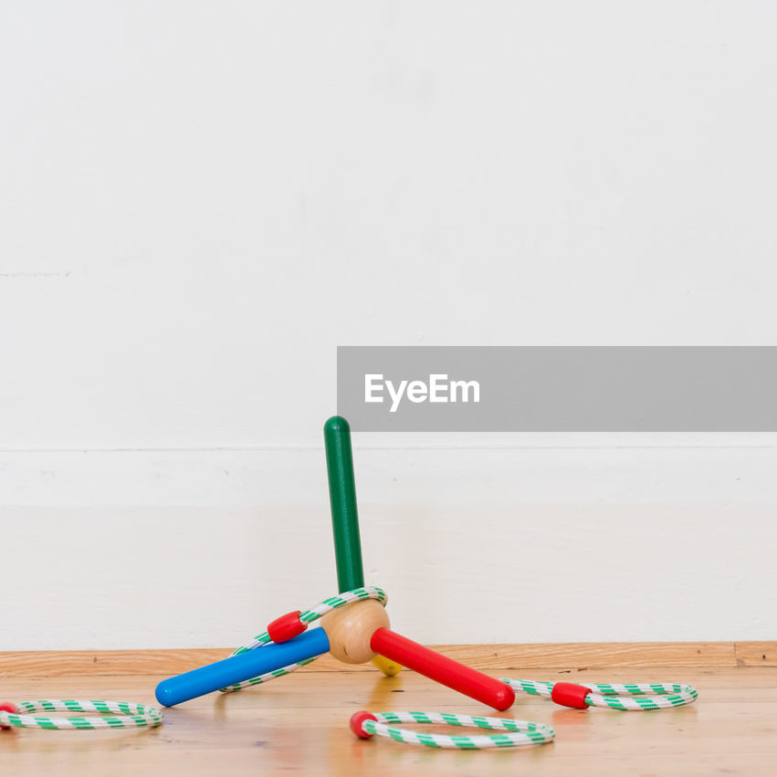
Depth comparison of the green and white striped rope ring at 453,742 and point 115,514: the farther is point 115,514.
The range from the camera to point 40,555 is 1.27 metres.
In camera coordinates, point 28,537 has a depth of 1.27 metres.
The z-distance from the camera to point 332,640 is 1.08 metres.
The segment joining the green and white striped rope ring at 453,742 and point 332,640 has a length of 0.18 metres.
